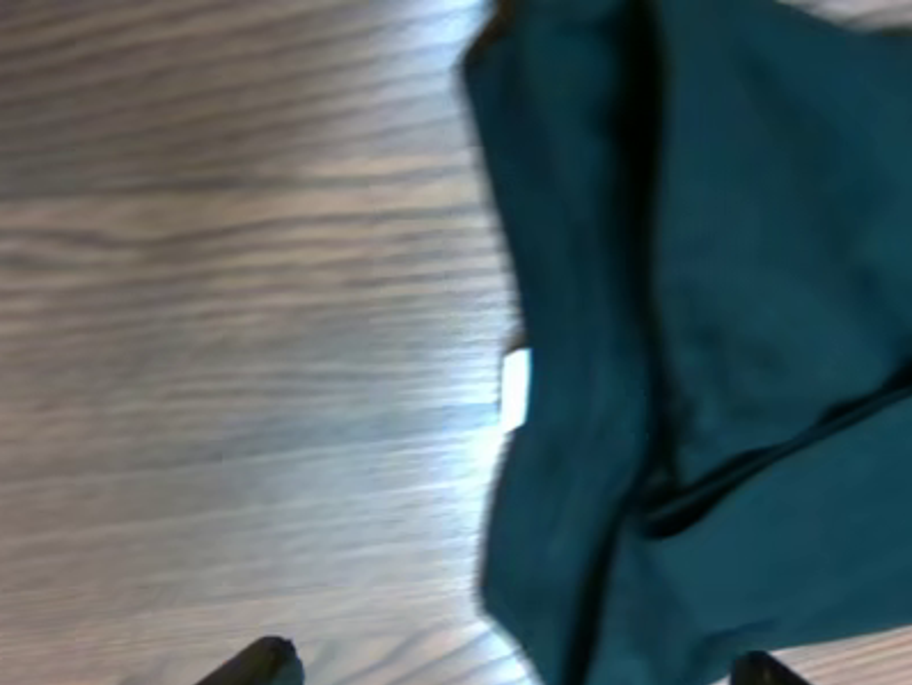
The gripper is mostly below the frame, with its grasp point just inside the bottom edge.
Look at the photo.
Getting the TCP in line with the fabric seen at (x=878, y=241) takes 0.099 m right and 0.025 m up.
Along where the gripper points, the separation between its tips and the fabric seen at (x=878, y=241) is 0.132 m.
